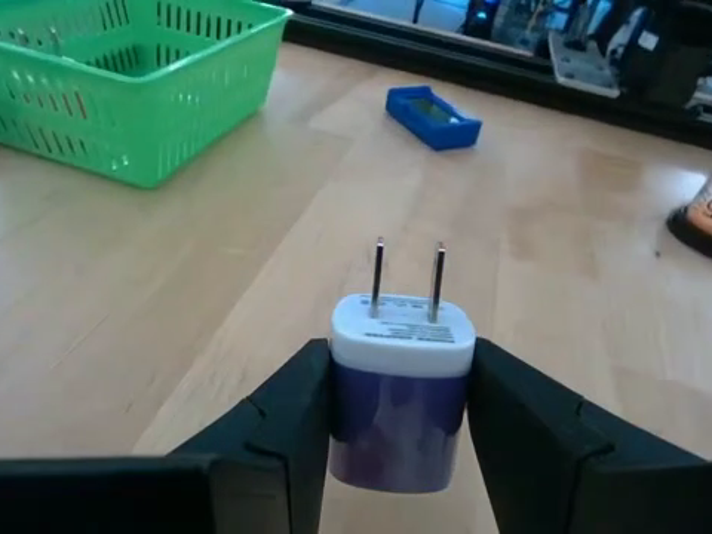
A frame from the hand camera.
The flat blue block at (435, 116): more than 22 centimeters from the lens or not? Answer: yep
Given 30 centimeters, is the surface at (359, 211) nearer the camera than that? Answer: yep
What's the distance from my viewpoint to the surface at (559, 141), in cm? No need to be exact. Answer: about 34 centimeters
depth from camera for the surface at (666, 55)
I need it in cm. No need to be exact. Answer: about 37 centimeters
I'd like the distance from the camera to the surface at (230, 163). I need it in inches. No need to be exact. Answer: about 10 inches
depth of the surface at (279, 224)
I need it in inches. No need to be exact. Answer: about 9 inches
